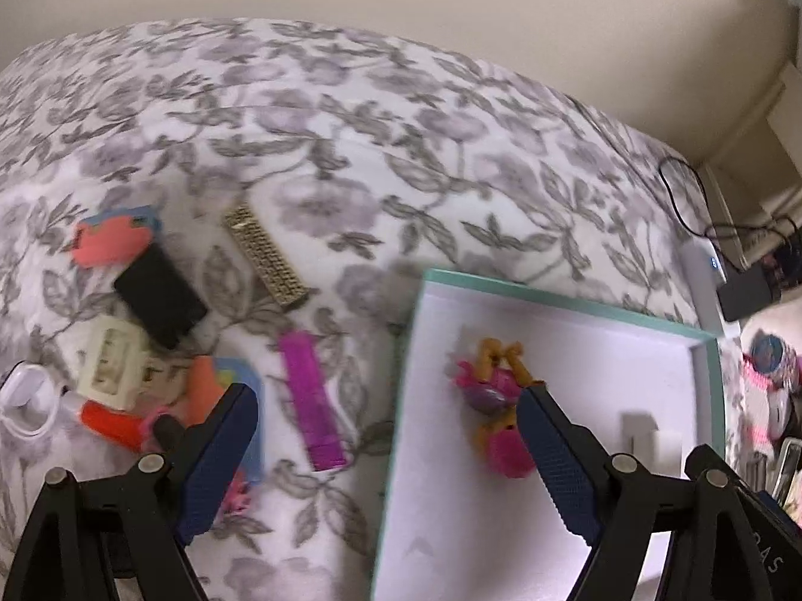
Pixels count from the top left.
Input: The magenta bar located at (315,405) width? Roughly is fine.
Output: 21 mm
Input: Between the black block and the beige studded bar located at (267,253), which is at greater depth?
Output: the beige studded bar
